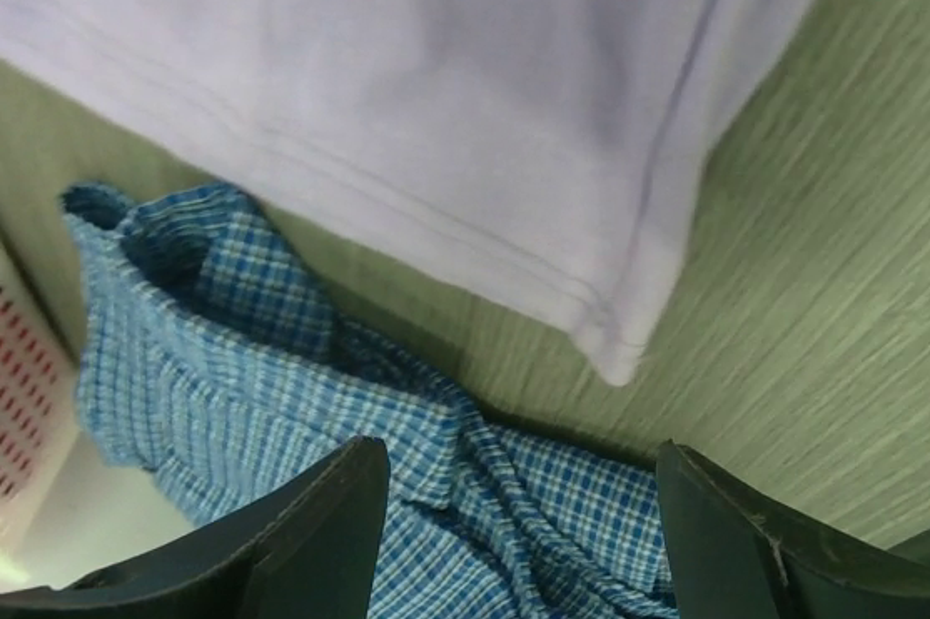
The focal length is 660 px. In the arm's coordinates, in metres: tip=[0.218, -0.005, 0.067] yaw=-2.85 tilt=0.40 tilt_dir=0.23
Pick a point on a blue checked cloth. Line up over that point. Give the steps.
Blue checked cloth: at (525, 604)
Spot straight below the gripper: (595, 303)
Error right in the image ~ -0.001 m
Error up in the image ~ -0.106 m
Image right, in the arm's axes = (cos(yaw), sin(yaw)) = (cos(-2.85), sin(-2.85)) = (-0.958, -0.287)
Image up, in the arm's axes = (-sin(yaw), cos(yaw)) = (0.287, -0.958)
Move = error right * image right + error up * image up = -0.001 * (-0.958, -0.287) + (-0.106) * (0.287, -0.958) = (-0.029, 0.102) m
Goal = tip + move = (0.218, -0.005) + (-0.029, 0.102) = (0.189, 0.097) m
Length of the move = sqrt((-0.029)**2 + 0.102**2) = 0.106 m
Lined up already (within 0.02 m)? 0.106 >= 0.02, so no
